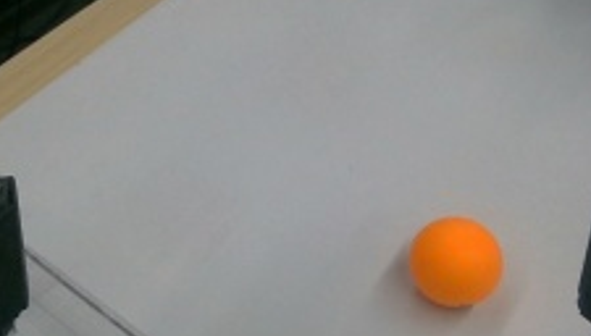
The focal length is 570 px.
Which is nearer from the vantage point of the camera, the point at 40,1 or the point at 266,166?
the point at 266,166

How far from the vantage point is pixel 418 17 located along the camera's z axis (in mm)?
439

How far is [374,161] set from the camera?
342 millimetres

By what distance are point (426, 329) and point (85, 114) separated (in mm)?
273

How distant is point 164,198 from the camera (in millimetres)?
338

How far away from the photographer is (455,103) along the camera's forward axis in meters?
0.369

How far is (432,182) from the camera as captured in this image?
32.8cm

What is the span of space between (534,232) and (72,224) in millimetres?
256

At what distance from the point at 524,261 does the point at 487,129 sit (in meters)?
0.093

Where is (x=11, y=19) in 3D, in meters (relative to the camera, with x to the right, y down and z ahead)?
(-0.975, -0.511, 1.880)

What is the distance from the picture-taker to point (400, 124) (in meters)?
0.361

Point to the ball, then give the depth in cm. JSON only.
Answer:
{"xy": [455, 263], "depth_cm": 25.0}

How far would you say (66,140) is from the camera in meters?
0.382

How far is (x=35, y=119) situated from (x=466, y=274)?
0.312 metres

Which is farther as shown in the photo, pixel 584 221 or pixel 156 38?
pixel 156 38

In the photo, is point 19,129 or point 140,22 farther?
point 140,22

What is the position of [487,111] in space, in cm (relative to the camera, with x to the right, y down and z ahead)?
(11.8, -3.5, 36.1)

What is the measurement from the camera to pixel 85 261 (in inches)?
12.25
